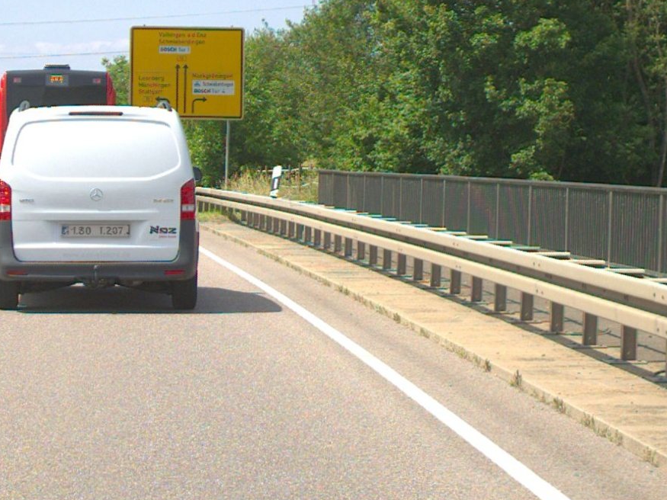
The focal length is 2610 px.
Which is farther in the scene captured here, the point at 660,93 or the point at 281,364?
the point at 660,93

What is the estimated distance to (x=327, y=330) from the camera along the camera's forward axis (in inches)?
843

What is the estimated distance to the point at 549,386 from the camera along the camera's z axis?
15952 mm

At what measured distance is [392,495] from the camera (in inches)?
447

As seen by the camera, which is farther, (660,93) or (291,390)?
(660,93)

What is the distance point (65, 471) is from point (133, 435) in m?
1.59

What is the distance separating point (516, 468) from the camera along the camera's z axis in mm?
12328

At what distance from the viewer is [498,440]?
13.5 meters

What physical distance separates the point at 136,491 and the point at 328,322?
1107 centimetres

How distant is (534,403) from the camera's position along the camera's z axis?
50.5 feet

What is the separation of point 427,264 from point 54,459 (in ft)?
55.6

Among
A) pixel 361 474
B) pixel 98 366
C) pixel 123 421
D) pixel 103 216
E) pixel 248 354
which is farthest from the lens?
pixel 103 216

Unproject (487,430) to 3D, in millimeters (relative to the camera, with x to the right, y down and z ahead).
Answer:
(812, 948, 13921)

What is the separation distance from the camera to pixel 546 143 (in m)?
51.0

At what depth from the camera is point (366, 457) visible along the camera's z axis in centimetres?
1271

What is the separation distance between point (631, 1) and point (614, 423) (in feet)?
135

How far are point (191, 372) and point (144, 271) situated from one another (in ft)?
17.2

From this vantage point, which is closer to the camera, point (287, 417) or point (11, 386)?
point (287, 417)

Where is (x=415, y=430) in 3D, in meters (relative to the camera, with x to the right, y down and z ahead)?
(0.43, 0.95, 13.88)

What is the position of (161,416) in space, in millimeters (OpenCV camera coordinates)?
(-955, 920, 14521)

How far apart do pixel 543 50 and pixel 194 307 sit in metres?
27.3

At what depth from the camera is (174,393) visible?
1582 cm

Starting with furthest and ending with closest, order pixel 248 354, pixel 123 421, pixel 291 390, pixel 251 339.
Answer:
pixel 251 339 > pixel 248 354 > pixel 291 390 > pixel 123 421
